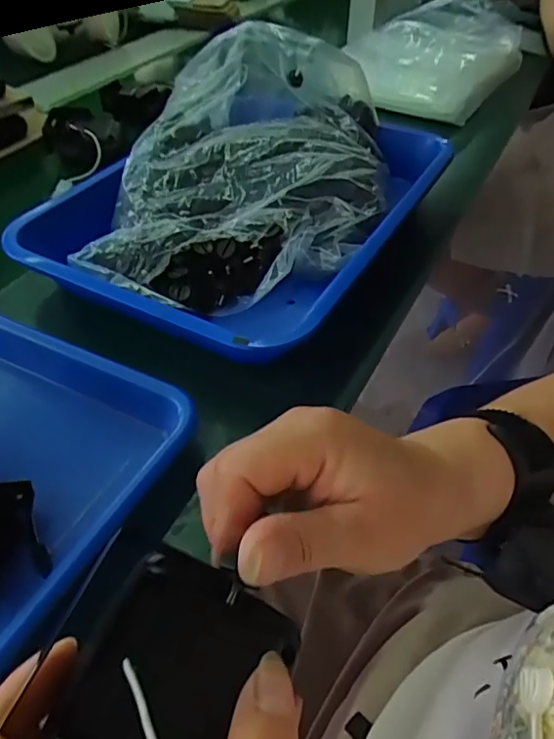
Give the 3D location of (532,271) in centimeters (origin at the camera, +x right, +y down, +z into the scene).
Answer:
(45.2, -17.4, 96.4)

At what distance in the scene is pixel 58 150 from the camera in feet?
2.006

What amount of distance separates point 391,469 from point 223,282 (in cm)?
26.0

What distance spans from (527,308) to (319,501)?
94.4cm

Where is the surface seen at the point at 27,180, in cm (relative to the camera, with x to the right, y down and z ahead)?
(-29.4, -22.2, 64.2)

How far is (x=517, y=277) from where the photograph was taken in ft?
3.339

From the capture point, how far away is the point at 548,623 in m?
0.213

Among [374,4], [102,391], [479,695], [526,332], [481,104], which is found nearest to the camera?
[479,695]

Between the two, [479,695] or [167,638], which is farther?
[479,695]

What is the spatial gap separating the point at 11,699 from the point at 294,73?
0.563m

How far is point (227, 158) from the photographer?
497 millimetres

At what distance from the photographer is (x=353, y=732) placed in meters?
0.323

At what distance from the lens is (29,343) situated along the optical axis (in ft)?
1.194

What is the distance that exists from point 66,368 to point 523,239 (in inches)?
31.59

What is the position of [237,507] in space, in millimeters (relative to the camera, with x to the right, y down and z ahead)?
(-14, 49, 194)

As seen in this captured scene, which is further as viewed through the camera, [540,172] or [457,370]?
[457,370]

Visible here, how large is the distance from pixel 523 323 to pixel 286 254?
75.0 cm

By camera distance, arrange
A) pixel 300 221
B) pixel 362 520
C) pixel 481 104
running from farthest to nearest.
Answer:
pixel 481 104 → pixel 300 221 → pixel 362 520

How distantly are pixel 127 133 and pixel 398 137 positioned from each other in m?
0.340

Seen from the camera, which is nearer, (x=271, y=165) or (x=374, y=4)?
(x=271, y=165)

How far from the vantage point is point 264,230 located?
42.6 centimetres

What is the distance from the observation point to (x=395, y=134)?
0.558 metres

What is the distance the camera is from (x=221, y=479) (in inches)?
7.66
